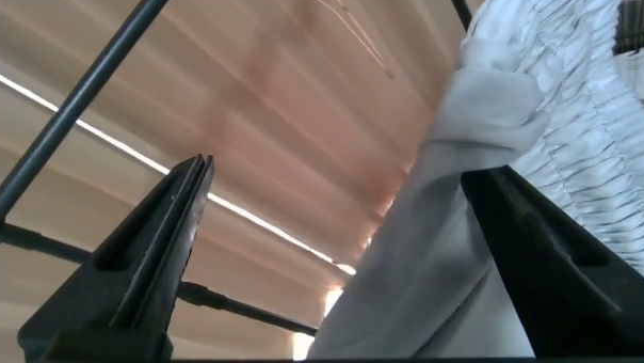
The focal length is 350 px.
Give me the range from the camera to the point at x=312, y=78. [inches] It's roughly 34.1 in from the lens.
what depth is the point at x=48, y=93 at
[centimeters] It's 57.5 cm away.
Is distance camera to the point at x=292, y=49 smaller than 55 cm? nope
